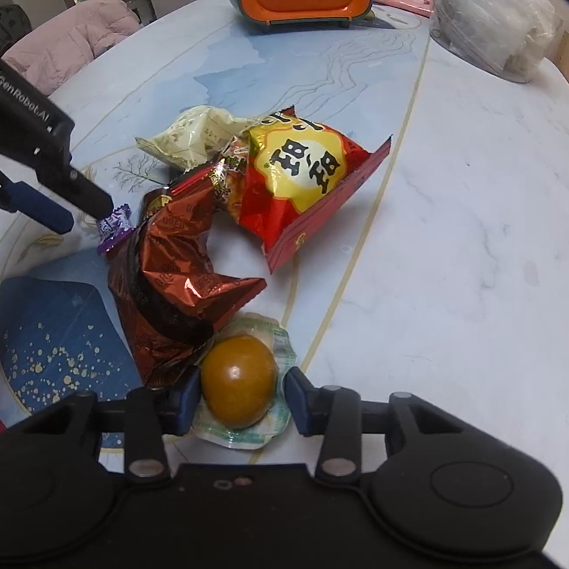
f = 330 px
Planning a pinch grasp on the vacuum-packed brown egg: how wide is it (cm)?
3.2 cm

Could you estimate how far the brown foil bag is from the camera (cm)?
13.8 cm

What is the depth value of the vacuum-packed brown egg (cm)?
12.9 cm

